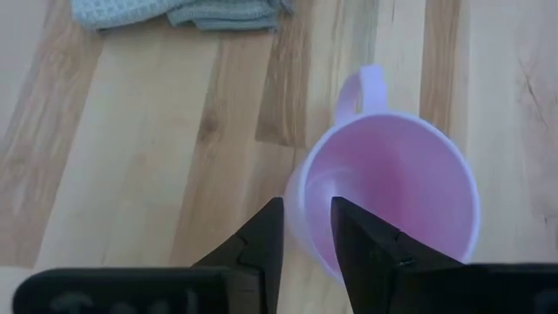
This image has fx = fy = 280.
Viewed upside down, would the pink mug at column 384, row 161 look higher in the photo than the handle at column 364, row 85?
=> Yes.
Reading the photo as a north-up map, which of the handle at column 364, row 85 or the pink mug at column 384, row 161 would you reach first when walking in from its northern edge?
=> The handle.
